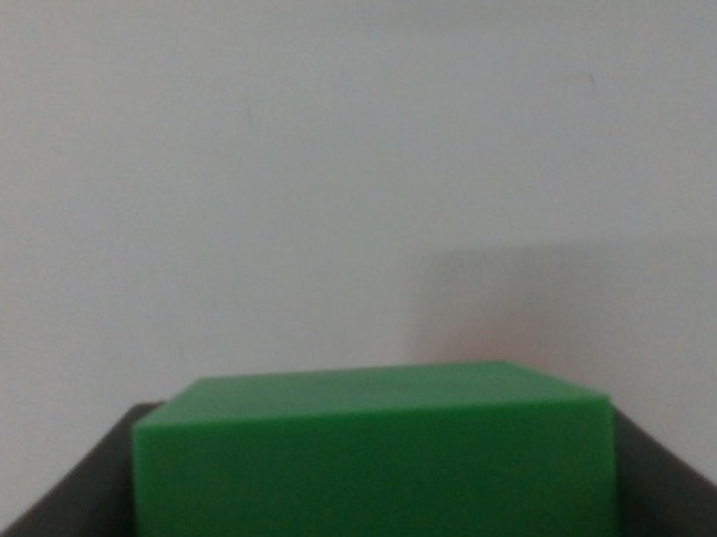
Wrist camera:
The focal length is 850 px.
hey which is further back, pixel (139, 301) or the green cube located at (375, 473)
Format: JSON
Answer:
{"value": "pixel (139, 301)"}
depth of pixel (328, 367)
Give it in centimeters. Format: JSON
Answer:
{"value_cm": 28.3}
I need to know which is nearer the camera, pixel (449, 519) or pixel (489, 10). Format: JSON
Answer:
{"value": "pixel (449, 519)"}
Which is further into the scene, pixel (543, 469) or pixel (42, 127)? Format: JSON
Answer:
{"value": "pixel (42, 127)"}
What's the camera depth reading for pixel (405, 314) (centimeters)? Format: JSON
Answer:
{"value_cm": 28.4}
